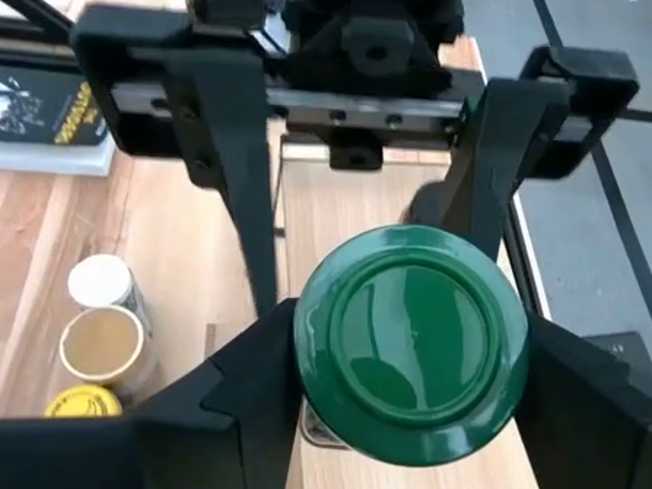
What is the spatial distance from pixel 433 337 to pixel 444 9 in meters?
0.12

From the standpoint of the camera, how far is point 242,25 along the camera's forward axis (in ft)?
0.47

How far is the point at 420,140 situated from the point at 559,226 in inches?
63.95

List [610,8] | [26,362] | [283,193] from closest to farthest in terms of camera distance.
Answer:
[283,193] < [26,362] < [610,8]

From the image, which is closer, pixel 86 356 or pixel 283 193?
pixel 86 356

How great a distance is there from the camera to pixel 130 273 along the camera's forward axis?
0.40 m

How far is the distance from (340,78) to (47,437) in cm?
14.1

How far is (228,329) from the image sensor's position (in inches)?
19.62

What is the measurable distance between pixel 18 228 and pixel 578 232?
1624 millimetres

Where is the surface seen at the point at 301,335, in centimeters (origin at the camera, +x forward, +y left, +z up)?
(8.8, 0.4, -1.7)

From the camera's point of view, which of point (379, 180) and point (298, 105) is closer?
point (298, 105)

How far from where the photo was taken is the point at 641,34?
7.504ft

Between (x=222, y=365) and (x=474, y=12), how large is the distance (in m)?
2.50

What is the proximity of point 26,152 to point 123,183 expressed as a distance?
0.337ft

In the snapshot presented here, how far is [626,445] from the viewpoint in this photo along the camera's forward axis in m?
0.06

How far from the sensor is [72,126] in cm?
56.0

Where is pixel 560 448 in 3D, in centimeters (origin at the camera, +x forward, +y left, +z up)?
(7.5, -3.9, -3.4)

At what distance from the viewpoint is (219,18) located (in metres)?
0.14

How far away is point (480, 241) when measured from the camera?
132 millimetres

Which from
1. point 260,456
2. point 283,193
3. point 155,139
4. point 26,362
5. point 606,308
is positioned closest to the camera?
point 260,456

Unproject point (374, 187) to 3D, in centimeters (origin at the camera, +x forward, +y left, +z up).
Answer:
(42.9, -4.5, 5.2)

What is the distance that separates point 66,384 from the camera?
0.45 m
